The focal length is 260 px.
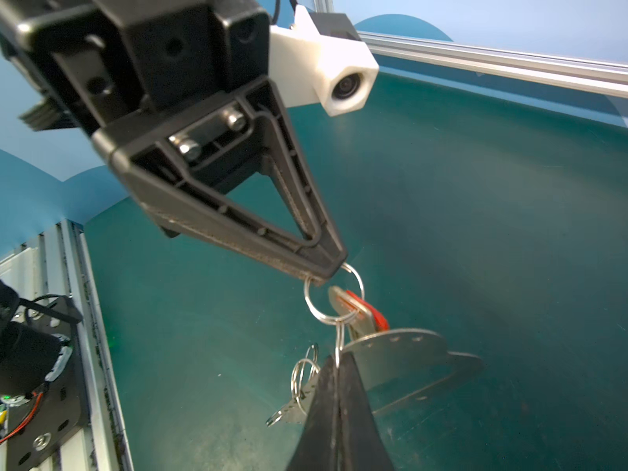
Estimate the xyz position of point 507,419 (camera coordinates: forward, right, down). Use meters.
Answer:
(0.219, 0.162, 0.144)

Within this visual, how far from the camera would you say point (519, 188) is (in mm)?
341

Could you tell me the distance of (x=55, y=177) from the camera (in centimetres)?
52.6

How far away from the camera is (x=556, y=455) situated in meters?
0.200

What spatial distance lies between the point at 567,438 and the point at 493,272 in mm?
139

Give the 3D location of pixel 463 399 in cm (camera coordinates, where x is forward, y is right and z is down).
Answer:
(23.4, 13.3, 13.5)

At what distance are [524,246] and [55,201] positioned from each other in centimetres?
78.7

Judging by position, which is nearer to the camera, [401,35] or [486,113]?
[486,113]

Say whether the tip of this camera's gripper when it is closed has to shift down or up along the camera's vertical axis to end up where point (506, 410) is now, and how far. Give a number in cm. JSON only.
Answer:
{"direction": "down", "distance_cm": 9.6}

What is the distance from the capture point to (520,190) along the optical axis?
33.8 centimetres

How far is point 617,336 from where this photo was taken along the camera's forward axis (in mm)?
226

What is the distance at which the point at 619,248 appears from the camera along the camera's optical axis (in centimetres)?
26.5

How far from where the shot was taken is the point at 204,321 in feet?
1.152

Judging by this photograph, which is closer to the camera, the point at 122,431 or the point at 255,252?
the point at 255,252

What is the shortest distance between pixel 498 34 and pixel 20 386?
80.0cm

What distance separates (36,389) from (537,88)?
803 mm

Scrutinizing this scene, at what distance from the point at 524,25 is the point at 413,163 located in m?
0.272

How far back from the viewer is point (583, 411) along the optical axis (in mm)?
208

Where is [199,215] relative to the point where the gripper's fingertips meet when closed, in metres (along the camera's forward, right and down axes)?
(0.012, -0.052, -0.051)

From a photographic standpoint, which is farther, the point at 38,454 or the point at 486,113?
the point at 486,113

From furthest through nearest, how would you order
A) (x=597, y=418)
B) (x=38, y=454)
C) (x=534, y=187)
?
(x=534, y=187), (x=38, y=454), (x=597, y=418)

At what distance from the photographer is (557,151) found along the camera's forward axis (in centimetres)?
35.8

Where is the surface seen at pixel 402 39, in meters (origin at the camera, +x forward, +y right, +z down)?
(0.516, 0.187, -0.387)

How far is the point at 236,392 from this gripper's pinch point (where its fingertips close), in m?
0.238

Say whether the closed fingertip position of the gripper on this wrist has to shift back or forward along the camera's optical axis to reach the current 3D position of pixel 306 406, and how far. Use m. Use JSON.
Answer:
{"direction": "forward", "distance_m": 0.051}

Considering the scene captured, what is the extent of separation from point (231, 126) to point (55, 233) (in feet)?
2.062

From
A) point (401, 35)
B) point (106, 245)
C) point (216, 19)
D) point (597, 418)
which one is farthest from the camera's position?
point (401, 35)
